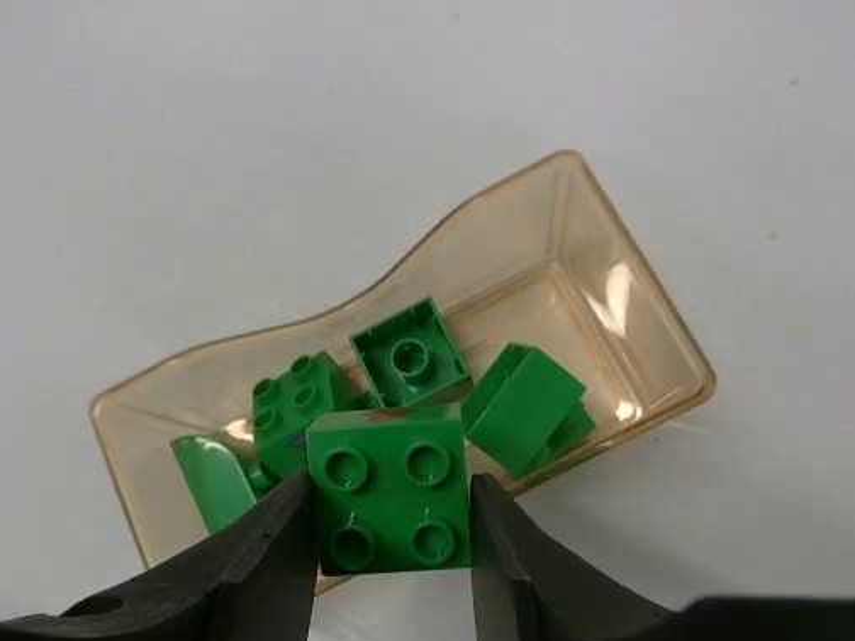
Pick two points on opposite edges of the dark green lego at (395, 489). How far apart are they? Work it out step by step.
Real span ≈ 3.0 cm
Opposite edges: (317, 495), (468, 485)
Span in the image = √((468 - 317)² + (495 - 485)²) = 151 px
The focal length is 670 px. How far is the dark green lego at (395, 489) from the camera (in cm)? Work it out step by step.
Distance = focal length × real span / span in the image = 670 × 3.0 / 151 = 13.3 cm
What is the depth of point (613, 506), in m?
0.227
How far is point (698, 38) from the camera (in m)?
0.251
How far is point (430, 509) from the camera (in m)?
0.134
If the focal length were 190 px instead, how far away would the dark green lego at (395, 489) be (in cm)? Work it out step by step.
Distance = focal length × real span / span in the image = 190 × 3.0 / 151 = 3.8 cm
